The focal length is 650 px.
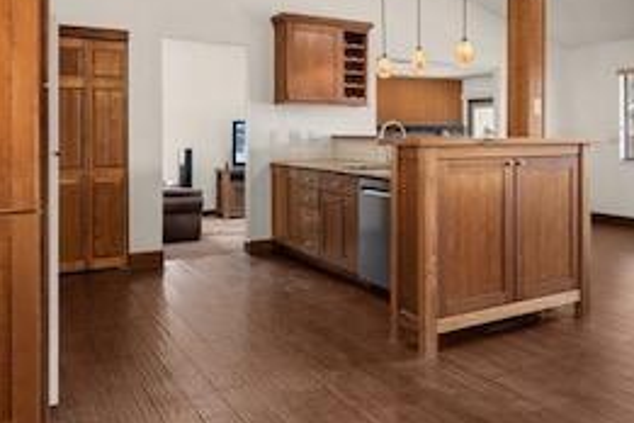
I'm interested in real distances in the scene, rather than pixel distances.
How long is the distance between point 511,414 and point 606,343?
1075 mm

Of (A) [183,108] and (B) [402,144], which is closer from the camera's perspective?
(B) [402,144]

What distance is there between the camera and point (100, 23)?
6141mm

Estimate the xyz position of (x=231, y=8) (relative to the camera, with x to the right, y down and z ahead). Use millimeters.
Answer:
(-770, -1985, 6559)

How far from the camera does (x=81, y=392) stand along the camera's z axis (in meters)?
3.41

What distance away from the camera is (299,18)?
21.2 ft

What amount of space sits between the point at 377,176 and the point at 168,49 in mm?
6517

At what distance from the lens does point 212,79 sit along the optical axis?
10.3m

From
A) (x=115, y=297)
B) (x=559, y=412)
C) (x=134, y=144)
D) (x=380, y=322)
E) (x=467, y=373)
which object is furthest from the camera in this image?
(x=134, y=144)

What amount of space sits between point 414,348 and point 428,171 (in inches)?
38.6

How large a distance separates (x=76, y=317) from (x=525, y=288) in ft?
9.46

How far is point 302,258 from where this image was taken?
6.31 m

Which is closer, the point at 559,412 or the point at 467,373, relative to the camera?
the point at 559,412

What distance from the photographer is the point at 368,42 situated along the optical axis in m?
6.92

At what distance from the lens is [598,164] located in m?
7.77

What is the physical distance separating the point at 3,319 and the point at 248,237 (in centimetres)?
426

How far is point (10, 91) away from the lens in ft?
8.32

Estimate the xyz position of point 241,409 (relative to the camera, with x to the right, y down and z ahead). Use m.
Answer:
(-0.27, 0.81, 3.03)

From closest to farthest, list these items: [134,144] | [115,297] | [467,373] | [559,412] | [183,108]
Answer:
1. [559,412]
2. [467,373]
3. [115,297]
4. [134,144]
5. [183,108]

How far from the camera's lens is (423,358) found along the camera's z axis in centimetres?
347

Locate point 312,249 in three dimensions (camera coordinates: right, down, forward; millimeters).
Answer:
(16, 301, 5866)

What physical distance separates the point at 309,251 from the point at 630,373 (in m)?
3.32
